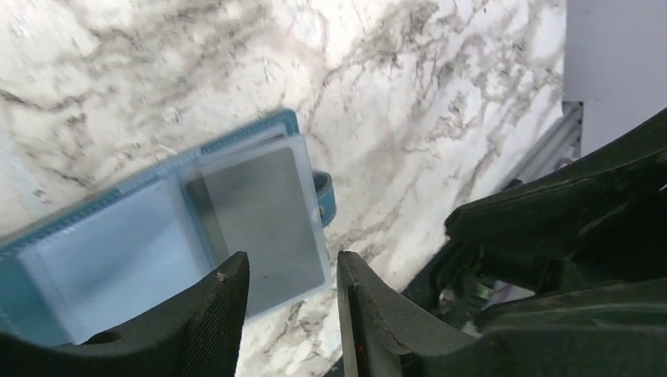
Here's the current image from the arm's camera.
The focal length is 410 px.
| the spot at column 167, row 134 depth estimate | 18.1 cm |
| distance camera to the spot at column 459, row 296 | 42.9 cm |
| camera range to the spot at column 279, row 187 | 20.7 cm |
